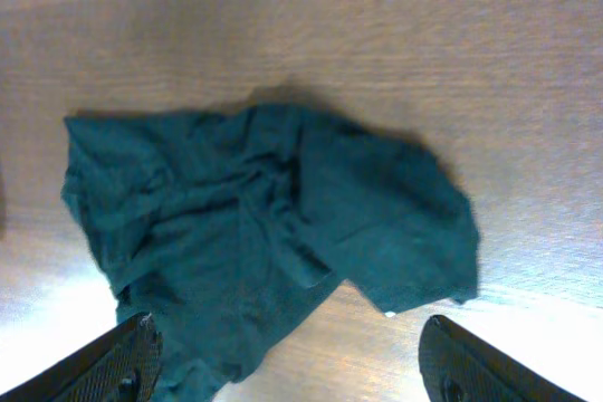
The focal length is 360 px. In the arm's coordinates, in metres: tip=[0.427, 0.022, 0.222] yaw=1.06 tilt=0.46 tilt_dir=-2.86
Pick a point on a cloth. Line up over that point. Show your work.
Cloth: pixel (249, 207)
Spot straight below the gripper: (377, 219)
Error right in the image ~ -0.122 m
Error up in the image ~ 0.001 m
Image right, in the arm's axes = (cos(yaw), sin(yaw)) = (cos(1.06), sin(1.06)) = (0.489, 0.872)
Image up, in the arm's axes = (-sin(yaw), cos(yaw)) = (-0.872, 0.489)
Move = error right * image right + error up * image up = -0.122 * (0.489, 0.872) + 0.001 * (-0.872, 0.489) = (-0.061, -0.106) m
Goal = tip + move = (0.427, 0.022) + (-0.061, -0.106) = (0.366, -0.084) m
Distance to move = sqrt((-0.061)**2 + (-0.106)**2) = 0.122 m
Lined up to begin with (within 0.02 m)? 0.122 >= 0.02, so no
